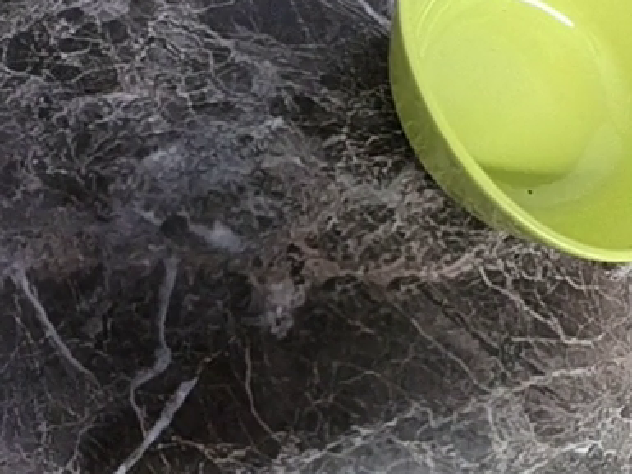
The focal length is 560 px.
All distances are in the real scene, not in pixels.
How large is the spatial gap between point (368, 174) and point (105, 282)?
0.082m

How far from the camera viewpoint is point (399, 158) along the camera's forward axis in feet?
0.560

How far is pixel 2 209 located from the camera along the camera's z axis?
14.4 centimetres

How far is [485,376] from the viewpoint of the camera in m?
0.168

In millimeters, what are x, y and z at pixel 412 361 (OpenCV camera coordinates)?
(29, 37, 163)

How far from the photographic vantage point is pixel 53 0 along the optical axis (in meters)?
0.154

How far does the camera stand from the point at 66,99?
152mm

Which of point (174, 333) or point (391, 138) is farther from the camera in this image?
point (391, 138)

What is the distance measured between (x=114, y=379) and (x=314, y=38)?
11.8 cm

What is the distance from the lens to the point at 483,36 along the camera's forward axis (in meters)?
0.167

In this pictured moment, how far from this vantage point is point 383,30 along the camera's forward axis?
0.575ft

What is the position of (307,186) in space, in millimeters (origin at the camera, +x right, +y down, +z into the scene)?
(-2, -15, 163)

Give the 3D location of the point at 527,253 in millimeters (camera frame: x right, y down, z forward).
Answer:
(70, 5, 176)

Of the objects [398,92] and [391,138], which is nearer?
[398,92]

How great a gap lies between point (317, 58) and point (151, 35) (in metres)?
0.051

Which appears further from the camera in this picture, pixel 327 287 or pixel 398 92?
pixel 327 287

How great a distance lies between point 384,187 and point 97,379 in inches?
3.94

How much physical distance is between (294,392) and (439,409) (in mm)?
45

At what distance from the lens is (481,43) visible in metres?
0.167

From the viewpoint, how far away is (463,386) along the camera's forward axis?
0.166 meters

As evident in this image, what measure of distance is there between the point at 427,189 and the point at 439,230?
0.013 m
